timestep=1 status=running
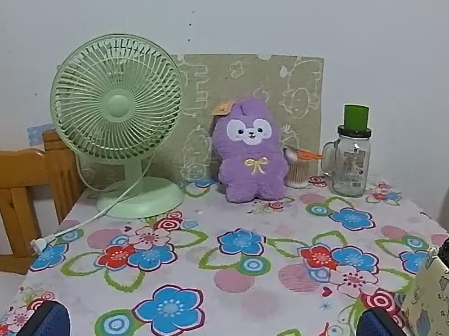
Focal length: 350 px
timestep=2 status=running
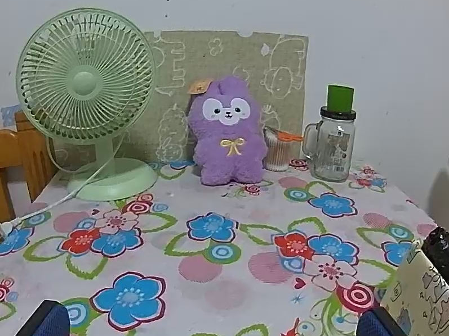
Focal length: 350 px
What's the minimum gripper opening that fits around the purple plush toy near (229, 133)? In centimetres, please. approximately 12.9 cm
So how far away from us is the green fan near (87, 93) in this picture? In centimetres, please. approximately 45.8 cm
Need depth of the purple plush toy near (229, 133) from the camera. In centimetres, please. approximately 62.3 cm
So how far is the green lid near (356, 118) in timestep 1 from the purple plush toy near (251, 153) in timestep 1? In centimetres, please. approximately 22.4 cm
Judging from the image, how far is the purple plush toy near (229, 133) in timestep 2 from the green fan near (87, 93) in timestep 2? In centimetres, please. approximately 27.0 cm
